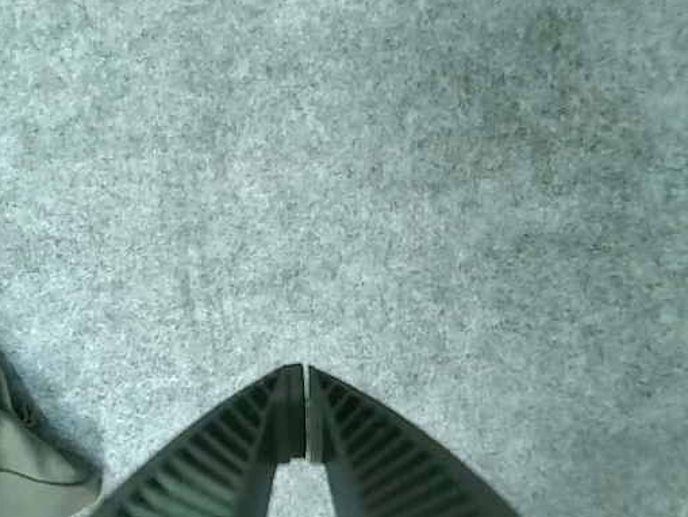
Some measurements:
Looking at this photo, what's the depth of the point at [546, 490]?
Around 0.249 m.
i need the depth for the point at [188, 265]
Around 0.245 m.
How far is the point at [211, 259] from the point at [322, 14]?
Around 0.102 m.
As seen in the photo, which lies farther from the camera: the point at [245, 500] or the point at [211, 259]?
The point at [211, 259].
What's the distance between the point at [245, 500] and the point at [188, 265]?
Around 0.164 m.
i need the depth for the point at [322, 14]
Around 0.230 m.
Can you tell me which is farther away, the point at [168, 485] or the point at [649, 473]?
The point at [649, 473].
